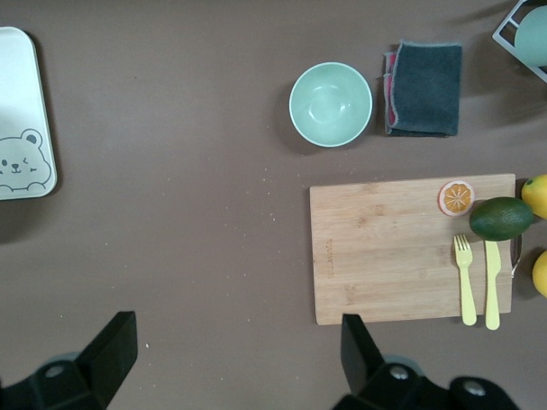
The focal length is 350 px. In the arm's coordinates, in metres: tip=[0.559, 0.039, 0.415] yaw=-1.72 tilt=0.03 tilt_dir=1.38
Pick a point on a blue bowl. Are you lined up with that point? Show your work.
Blue bowl: pixel (330, 99)
Going straight down, the gripper lands at: (264, 202)
Error right in the image ~ 0.104 m
Error up in the image ~ 0.162 m
Image right, in the arm's axes = (cos(yaw), sin(yaw)) = (cos(-1.72), sin(-1.72)) = (-0.149, -0.989)
Image up, in the arm's axes = (-sin(yaw), cos(yaw)) = (0.989, -0.149)
Move = error right * image right + error up * image up = 0.104 * (-0.149, -0.989) + 0.162 * (0.989, -0.149) = (0.145, -0.127) m
New position = tip + move = (0.559, 0.039) + (0.145, -0.127) = (0.704, -0.088) m
Distance to move = sqrt(0.145**2 + (-0.127)**2) = 0.193 m
Lined up (within 0.02 m)? 0.193 >= 0.02, so no
